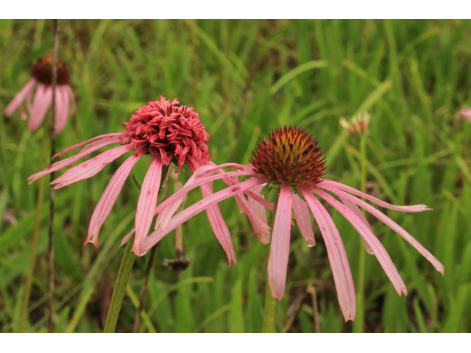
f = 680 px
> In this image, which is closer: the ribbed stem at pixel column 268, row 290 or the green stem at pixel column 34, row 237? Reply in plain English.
When the ribbed stem at pixel column 268, row 290 and the green stem at pixel column 34, row 237 are compared by distance to the camera, the closer is the ribbed stem.
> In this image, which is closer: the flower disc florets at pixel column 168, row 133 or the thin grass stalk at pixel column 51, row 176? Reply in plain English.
When the flower disc florets at pixel column 168, row 133 and the thin grass stalk at pixel column 51, row 176 are compared by distance to the camera, the closer is the flower disc florets.
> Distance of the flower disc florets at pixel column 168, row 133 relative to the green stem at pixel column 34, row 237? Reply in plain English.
Measured point to point, the green stem at pixel column 34, row 237 and the flower disc florets at pixel column 168, row 133 are 15.4 centimeters apart.
